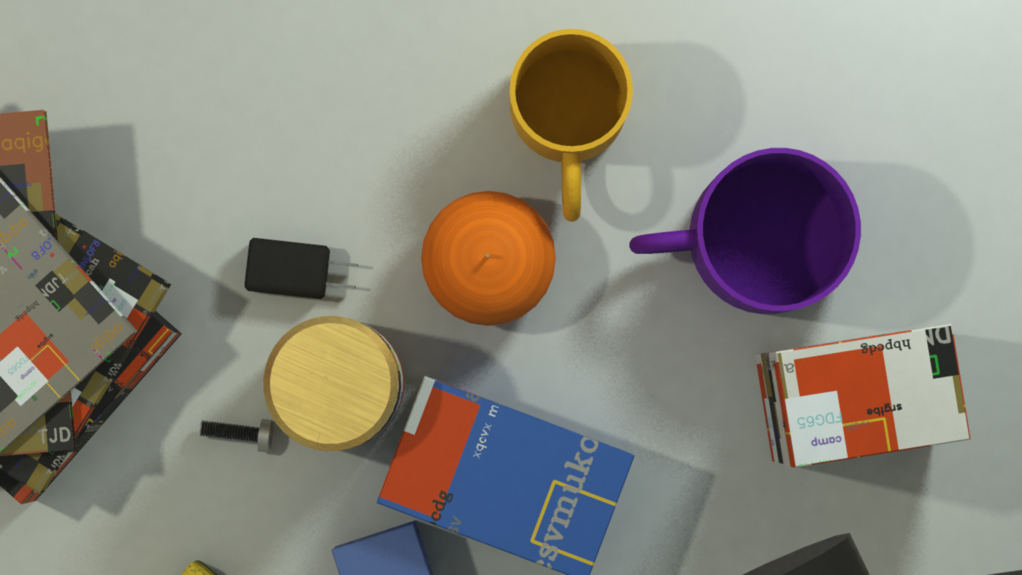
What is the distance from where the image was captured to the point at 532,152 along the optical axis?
196.3cm

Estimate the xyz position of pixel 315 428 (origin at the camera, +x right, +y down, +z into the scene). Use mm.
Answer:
(-107, 77, 1848)

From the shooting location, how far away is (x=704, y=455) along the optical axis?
77.07 inches

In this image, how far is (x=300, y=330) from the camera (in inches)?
72.84

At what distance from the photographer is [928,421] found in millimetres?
1803

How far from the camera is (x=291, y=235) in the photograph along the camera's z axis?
196.1cm

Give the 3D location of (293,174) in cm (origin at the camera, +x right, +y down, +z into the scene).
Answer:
(-12.6, -6.5, 196.2)

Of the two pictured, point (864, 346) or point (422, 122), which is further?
point (422, 122)

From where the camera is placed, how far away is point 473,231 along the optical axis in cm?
189.3

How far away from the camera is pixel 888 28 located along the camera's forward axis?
1965 mm

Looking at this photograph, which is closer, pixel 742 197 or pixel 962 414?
pixel 962 414

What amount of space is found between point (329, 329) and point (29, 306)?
0.166 m

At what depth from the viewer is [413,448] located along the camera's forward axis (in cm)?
188.9

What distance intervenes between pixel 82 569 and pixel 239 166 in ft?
0.821

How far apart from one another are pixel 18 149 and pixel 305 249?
17.6 cm

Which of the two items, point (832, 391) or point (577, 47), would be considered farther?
point (577, 47)

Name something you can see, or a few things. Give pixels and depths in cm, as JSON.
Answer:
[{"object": "mug", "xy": [570, 102], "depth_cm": 195.9}]

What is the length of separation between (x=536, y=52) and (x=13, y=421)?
1.171 ft
